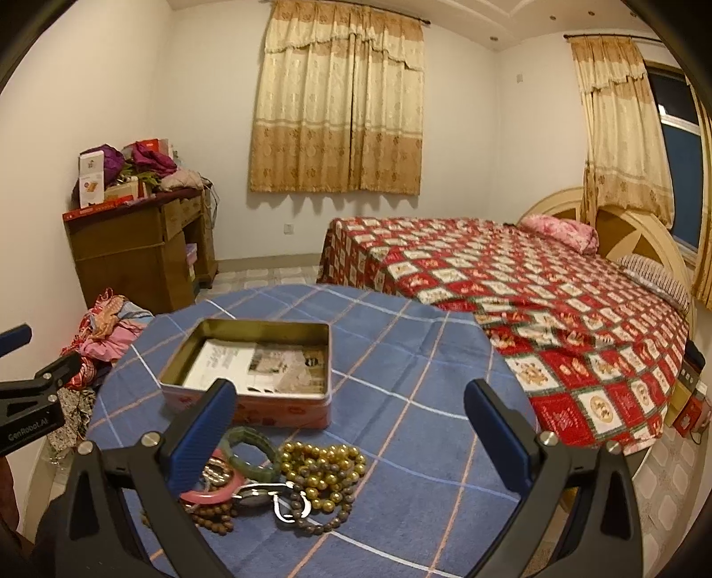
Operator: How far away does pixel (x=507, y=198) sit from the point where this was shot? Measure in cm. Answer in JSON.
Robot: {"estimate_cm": 231.3}
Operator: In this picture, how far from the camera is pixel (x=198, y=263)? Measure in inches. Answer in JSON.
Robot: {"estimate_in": 71.7}
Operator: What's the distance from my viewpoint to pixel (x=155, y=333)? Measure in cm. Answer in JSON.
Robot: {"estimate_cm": 38.1}
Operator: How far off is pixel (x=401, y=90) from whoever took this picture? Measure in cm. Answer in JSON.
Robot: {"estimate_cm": 182.7}
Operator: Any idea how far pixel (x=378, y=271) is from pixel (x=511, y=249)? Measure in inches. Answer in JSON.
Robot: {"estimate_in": 28.4}
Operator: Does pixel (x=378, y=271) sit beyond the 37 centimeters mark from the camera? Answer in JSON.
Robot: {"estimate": true}
